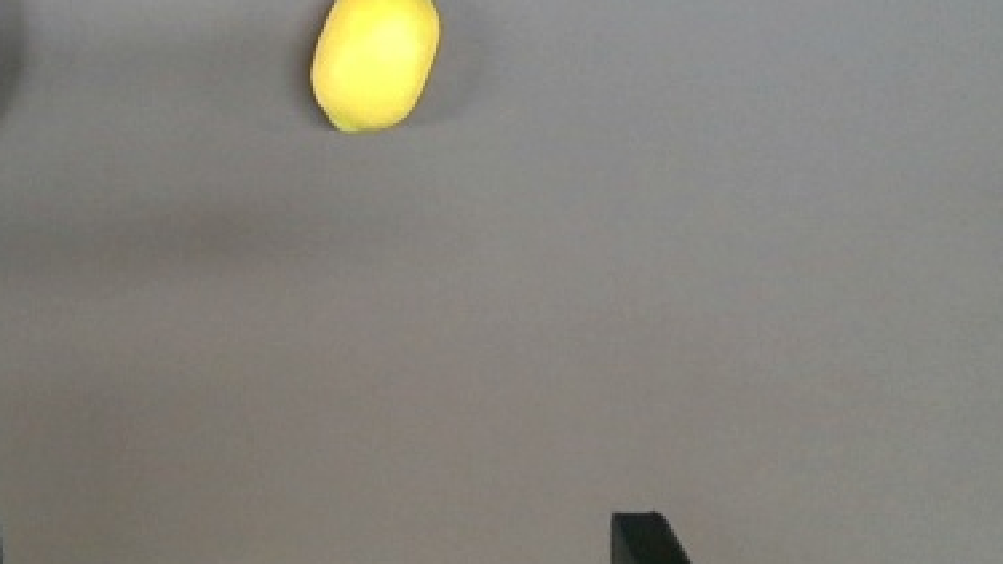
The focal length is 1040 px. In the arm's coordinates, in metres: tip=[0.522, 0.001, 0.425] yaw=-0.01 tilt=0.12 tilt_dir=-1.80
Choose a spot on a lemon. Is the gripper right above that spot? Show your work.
Lemon: pixel (381, 30)
Where the gripper would land: (368, 101)
Error right in the picture ≈ 0.007 m
Error up in the picture ≈ 0.036 m
Picture right, in the arm's axes = (cos(yaw), sin(yaw)) = (cos(-0.01), sin(-0.01)) = (1.000, -0.010)
Picture up, in the arm's axes = (-sin(yaw), cos(yaw)) = (0.010, 1.000)
Move = error right * picture right + error up * picture up = 0.007 * (1.000, -0.010) + 0.036 * (0.010, 1.000) = (0.007, 0.036) m
Goal = tip + move = (0.522, 0.001) + (0.007, 0.036) = (0.529, 0.037) m
Length of the move = sqrt(0.007^2 + 0.036^2) = 0.037 m
Lined up (within 0.02 m)? 0.037 >= 0.02, so no
